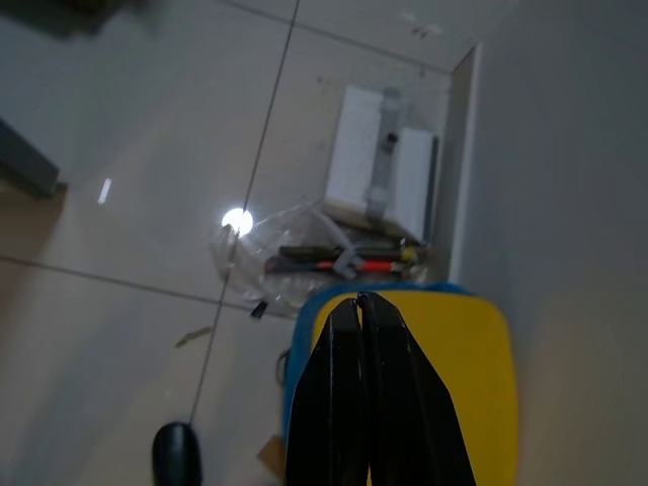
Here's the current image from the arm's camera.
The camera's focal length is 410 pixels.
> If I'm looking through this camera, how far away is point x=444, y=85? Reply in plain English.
Maybe 91.6 cm.
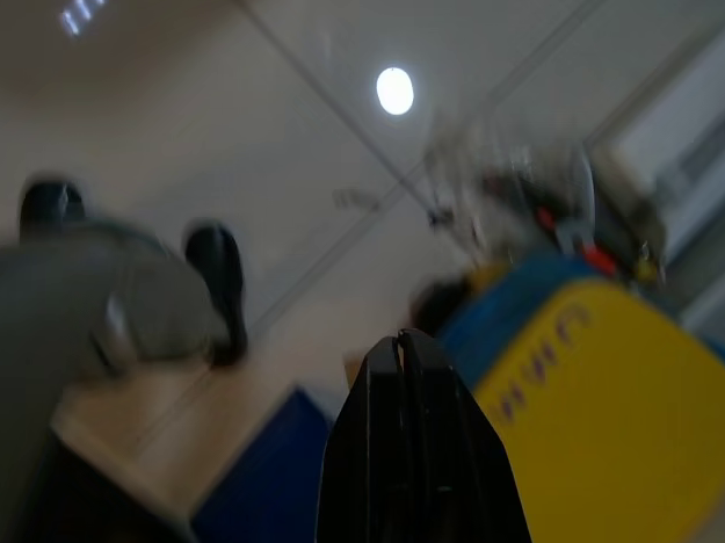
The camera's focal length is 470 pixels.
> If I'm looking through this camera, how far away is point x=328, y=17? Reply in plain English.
Maybe 60.6 cm.
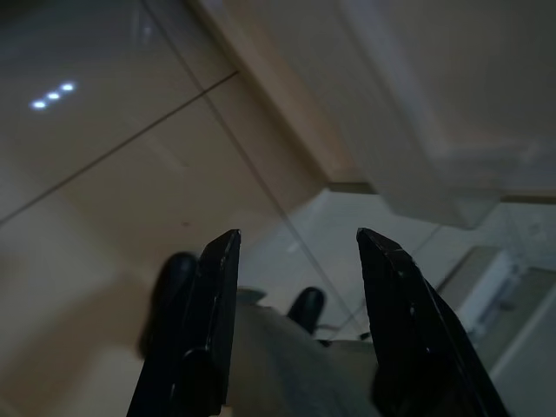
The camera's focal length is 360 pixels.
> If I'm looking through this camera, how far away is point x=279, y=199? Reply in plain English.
Maybe 72.0 cm.
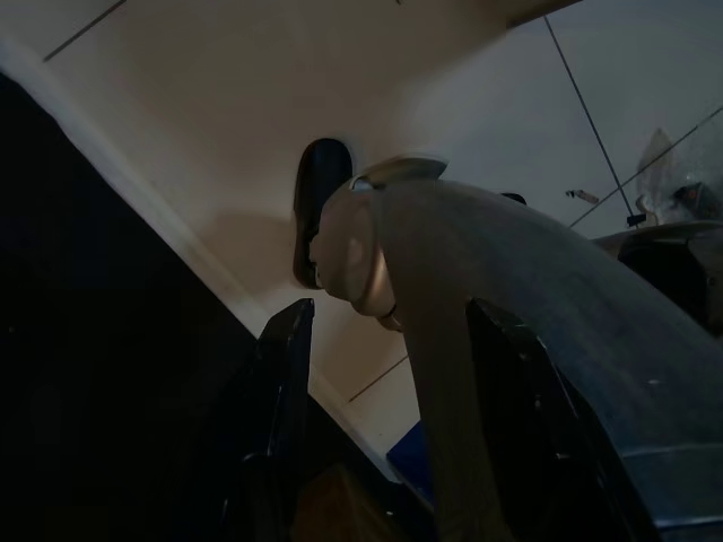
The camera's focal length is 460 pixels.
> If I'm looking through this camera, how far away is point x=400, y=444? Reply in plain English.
Maybe 77.6 cm.
